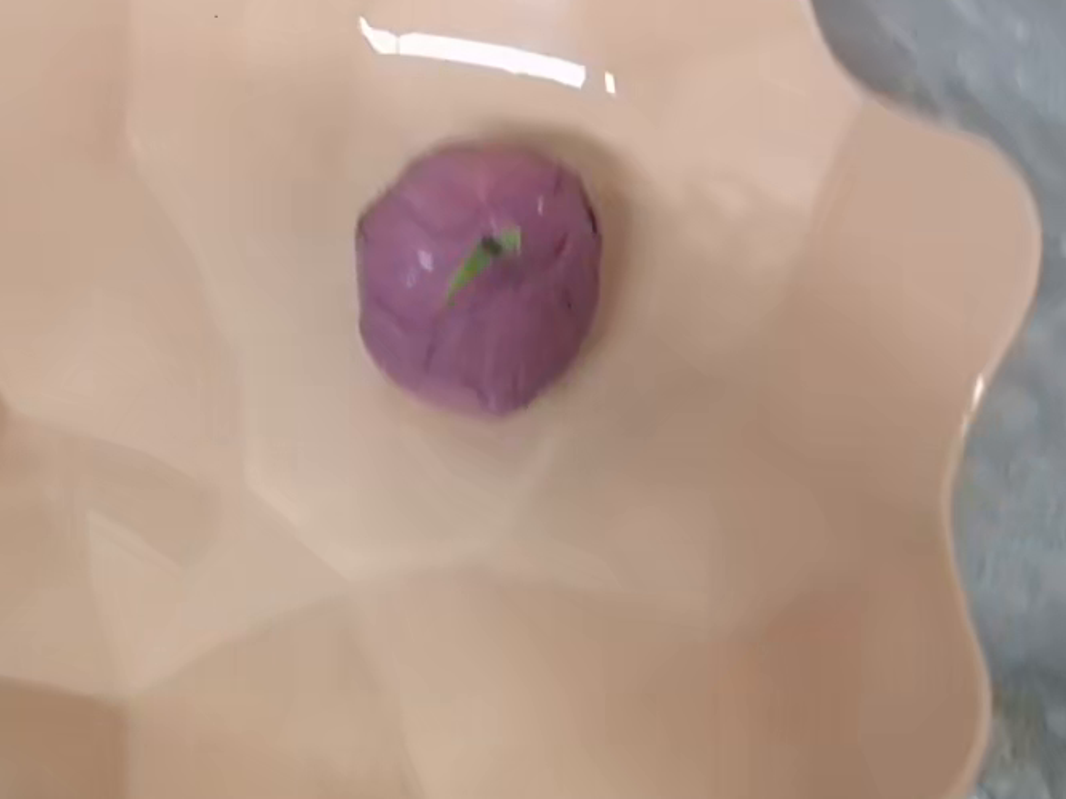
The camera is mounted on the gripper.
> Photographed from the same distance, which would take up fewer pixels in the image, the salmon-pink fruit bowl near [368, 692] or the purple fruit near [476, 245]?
the purple fruit
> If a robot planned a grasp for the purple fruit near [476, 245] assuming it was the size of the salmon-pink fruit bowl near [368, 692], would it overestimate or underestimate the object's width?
overestimate
